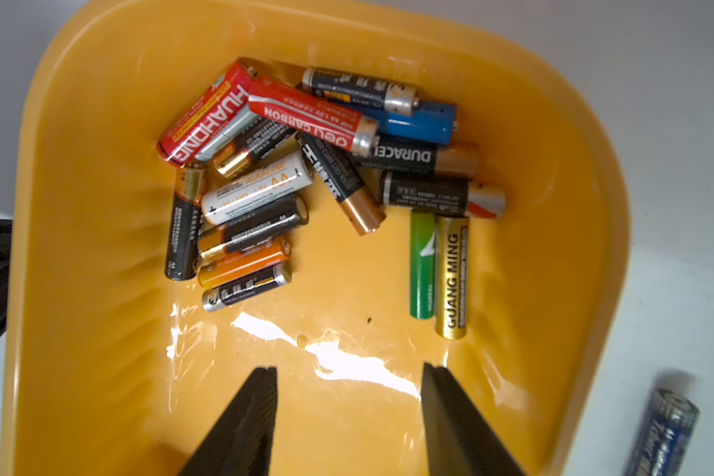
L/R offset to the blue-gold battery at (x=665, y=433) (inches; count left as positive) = -5
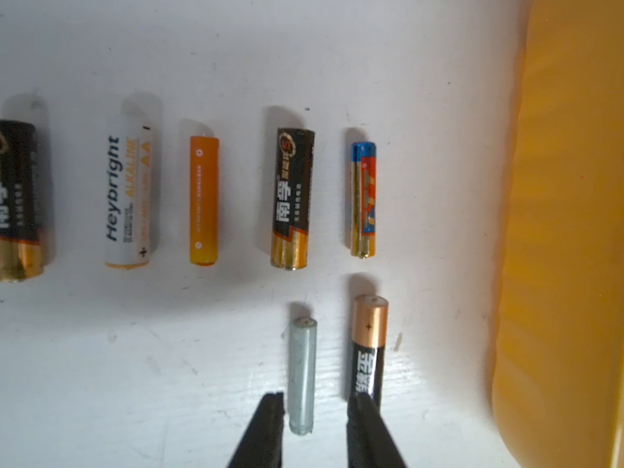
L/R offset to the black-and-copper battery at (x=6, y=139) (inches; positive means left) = 4
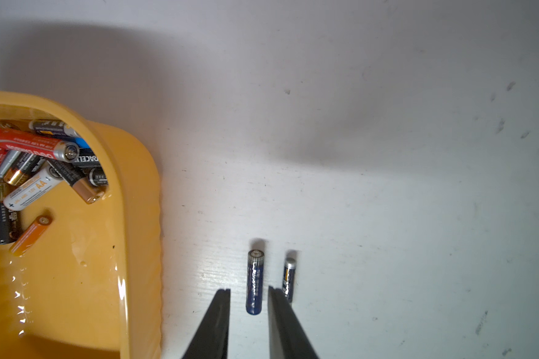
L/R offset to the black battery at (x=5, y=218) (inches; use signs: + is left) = 8
